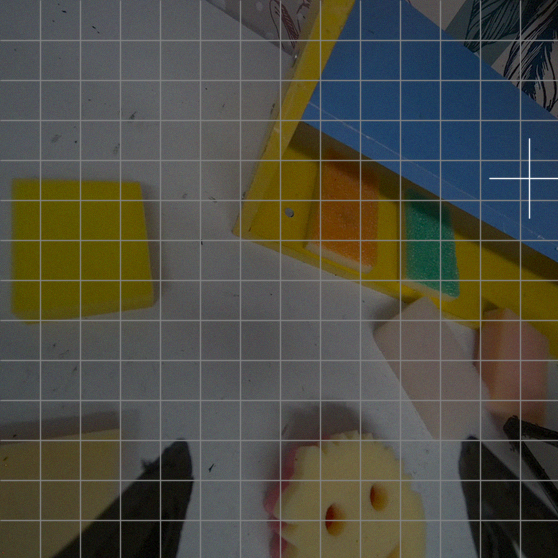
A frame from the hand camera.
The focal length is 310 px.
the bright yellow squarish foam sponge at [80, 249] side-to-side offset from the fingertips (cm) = left 15.3
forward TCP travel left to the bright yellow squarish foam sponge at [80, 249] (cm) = 12.5
